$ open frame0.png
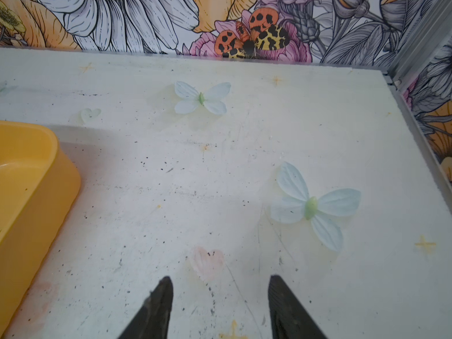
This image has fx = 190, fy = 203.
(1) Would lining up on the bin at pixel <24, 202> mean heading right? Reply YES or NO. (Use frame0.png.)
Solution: NO
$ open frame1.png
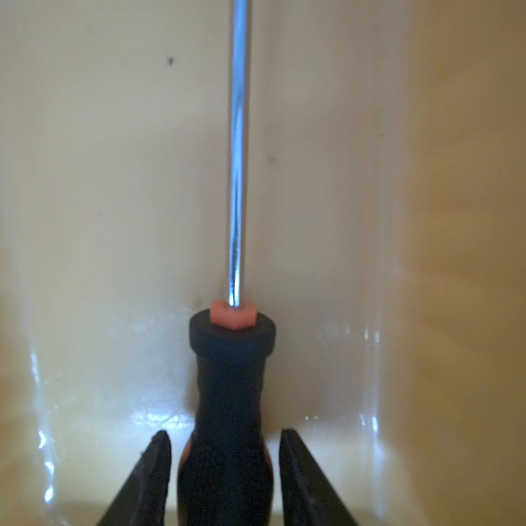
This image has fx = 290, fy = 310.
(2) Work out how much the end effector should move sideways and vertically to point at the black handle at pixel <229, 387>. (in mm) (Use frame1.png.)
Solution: 0 mm to the right, 22 mm up
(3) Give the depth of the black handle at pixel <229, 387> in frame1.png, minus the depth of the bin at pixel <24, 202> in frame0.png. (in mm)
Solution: -88 mm
